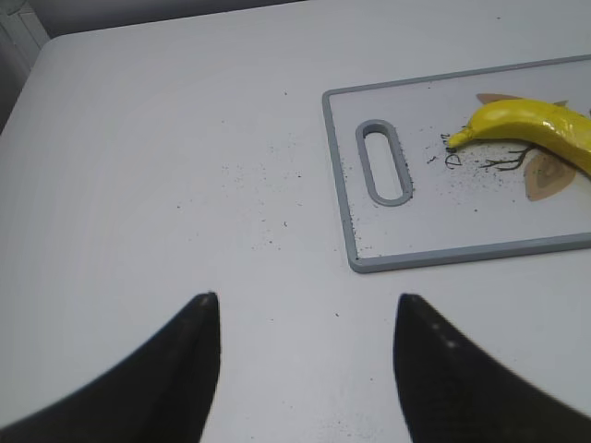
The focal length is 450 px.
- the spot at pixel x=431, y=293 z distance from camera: 354 mm
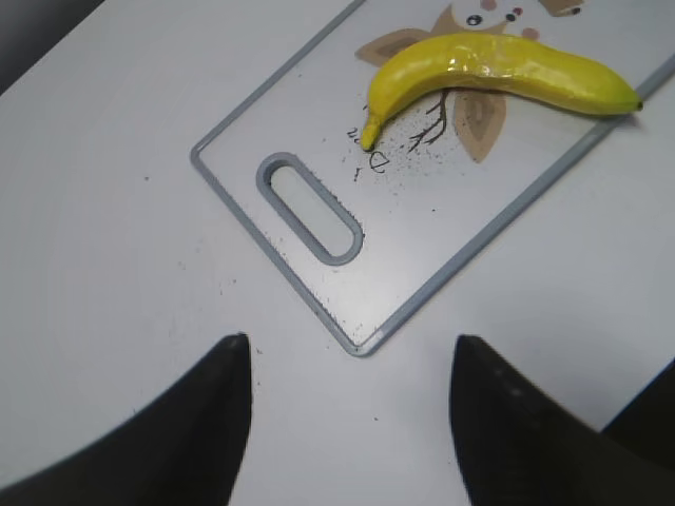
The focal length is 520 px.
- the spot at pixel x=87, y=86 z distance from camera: 492 mm
